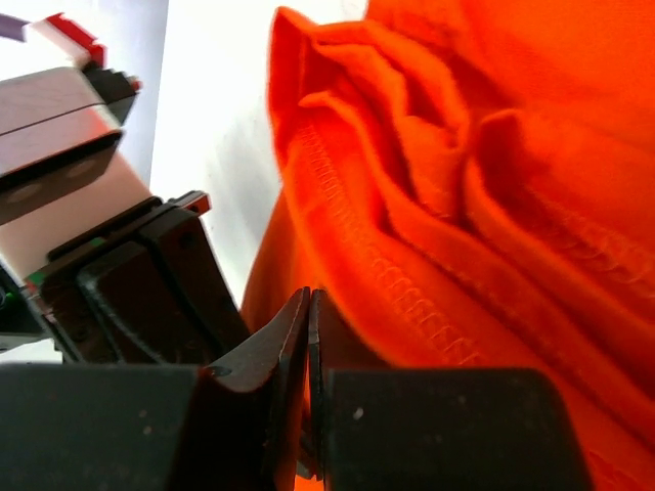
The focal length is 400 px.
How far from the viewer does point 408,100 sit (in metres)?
0.092

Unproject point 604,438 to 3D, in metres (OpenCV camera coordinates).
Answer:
(0.046, 0.031, 0.065)

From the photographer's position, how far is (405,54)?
0.096 meters

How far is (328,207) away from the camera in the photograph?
0.382 feet

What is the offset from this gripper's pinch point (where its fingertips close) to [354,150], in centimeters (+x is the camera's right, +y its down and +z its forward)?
(1.4, -4.7, -2.8)

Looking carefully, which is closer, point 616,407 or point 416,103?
point 616,407

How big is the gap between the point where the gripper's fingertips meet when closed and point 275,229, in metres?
0.051

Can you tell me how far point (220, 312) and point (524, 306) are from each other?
0.416ft

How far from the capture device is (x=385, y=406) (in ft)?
0.102

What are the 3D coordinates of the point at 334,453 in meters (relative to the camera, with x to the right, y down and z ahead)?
(0.000, 0.015, 0.029)

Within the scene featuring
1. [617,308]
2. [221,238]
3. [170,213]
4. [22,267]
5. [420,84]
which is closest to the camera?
[617,308]

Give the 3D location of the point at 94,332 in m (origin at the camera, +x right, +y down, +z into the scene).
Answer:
(-0.089, 0.031, 0.151)

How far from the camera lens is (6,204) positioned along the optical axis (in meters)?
0.118

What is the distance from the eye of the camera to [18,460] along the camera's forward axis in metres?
0.029

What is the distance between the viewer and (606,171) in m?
0.065

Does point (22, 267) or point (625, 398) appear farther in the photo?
point (22, 267)

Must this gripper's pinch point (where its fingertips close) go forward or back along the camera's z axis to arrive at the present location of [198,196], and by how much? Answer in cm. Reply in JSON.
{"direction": "forward", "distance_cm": 3.7}

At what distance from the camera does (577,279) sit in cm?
6.5

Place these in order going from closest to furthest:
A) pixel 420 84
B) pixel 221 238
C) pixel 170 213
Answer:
pixel 420 84 → pixel 170 213 → pixel 221 238

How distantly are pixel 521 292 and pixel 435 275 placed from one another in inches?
0.76

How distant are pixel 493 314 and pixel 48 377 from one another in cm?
7.5

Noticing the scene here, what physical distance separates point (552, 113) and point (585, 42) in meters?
0.014

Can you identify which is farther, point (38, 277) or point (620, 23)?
point (38, 277)

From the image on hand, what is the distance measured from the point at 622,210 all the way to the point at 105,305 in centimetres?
14.7

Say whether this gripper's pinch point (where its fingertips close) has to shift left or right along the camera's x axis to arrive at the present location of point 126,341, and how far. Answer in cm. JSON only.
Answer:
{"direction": "left", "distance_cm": 7.0}

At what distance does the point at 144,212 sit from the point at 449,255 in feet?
0.435

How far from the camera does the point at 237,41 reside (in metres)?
0.282
